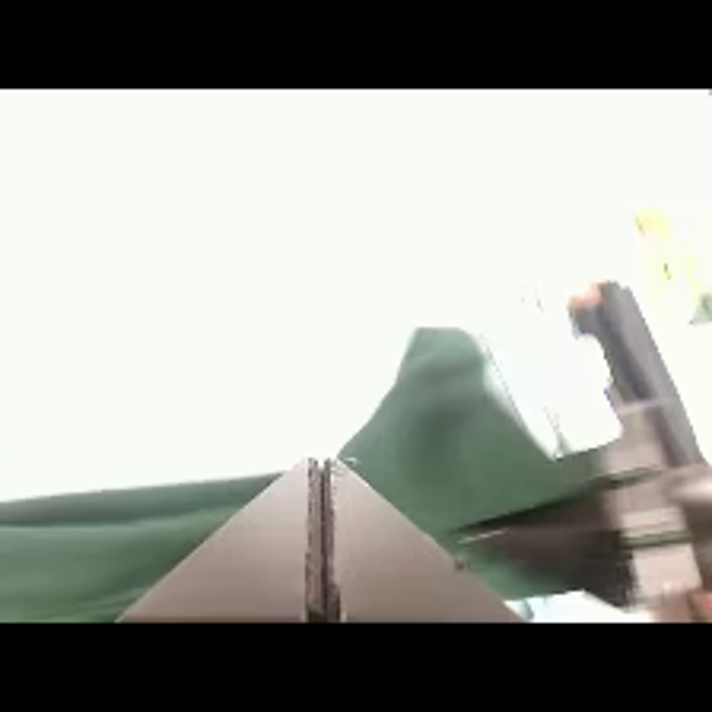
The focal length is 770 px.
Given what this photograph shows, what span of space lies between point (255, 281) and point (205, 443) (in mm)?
151

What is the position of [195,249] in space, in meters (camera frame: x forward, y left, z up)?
(0.580, 0.103, 0.090)

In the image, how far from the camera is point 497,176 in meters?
1.01

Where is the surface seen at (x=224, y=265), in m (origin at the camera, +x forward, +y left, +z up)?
(0.599, 0.084, 0.080)

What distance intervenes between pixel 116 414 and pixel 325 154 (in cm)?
36.3

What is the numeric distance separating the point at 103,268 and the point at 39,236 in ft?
0.15

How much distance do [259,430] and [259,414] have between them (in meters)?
0.01

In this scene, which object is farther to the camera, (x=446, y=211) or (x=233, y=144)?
(x=446, y=211)

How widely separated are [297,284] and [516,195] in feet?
1.66

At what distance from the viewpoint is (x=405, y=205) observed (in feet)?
2.70

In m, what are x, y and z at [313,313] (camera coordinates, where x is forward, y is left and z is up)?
(0.665, 0.016, 0.048)

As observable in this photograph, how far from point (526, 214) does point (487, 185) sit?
95mm

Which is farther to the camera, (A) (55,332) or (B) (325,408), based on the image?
(B) (325,408)

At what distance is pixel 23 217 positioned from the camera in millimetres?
477

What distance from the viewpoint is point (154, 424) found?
0.51 metres

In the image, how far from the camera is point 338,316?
2.257 feet

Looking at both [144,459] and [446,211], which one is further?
[446,211]

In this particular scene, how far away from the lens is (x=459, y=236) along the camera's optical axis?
0.89 meters

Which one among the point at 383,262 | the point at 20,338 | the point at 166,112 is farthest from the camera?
the point at 383,262

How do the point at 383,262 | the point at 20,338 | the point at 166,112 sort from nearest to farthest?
the point at 20,338 → the point at 166,112 → the point at 383,262

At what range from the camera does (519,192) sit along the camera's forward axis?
1058 millimetres

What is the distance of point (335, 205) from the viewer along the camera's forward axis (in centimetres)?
72.6

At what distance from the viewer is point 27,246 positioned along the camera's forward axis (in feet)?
1.56
